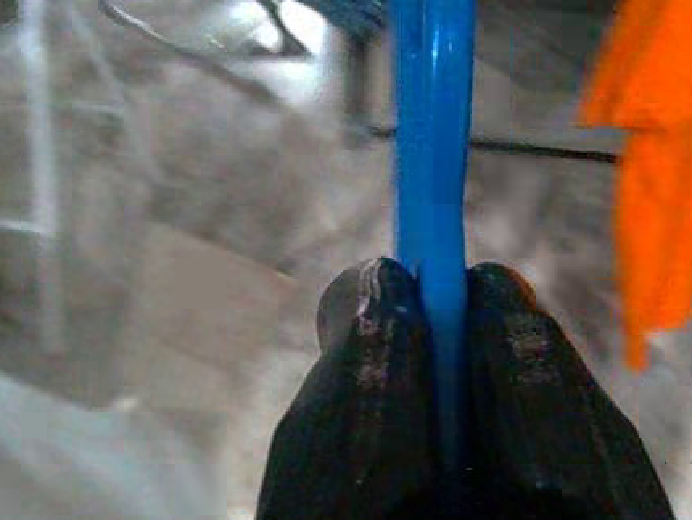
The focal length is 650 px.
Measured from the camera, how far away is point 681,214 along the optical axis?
25.62 inches

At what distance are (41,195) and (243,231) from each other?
0.989 feet

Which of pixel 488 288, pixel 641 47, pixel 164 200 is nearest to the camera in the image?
pixel 488 288

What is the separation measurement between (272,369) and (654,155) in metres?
0.525

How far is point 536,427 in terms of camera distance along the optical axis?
0.061 m

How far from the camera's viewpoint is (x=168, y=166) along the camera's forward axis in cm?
116.1

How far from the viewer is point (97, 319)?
3.023ft

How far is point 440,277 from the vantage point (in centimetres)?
7.9

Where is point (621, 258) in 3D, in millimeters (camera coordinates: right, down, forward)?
(303, -1, 698)

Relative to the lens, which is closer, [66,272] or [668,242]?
[668,242]

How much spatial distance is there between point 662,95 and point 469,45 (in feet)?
1.663

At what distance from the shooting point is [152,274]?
3.197ft

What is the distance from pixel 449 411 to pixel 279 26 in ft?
4.353

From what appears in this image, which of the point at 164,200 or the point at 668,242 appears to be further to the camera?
the point at 164,200

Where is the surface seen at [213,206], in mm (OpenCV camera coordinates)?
(-216, -86, 1078)

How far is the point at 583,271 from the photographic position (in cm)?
94.6

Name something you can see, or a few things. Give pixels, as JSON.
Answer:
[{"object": "blue plastic hanger", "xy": [430, 90]}]

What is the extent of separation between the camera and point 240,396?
0.833m
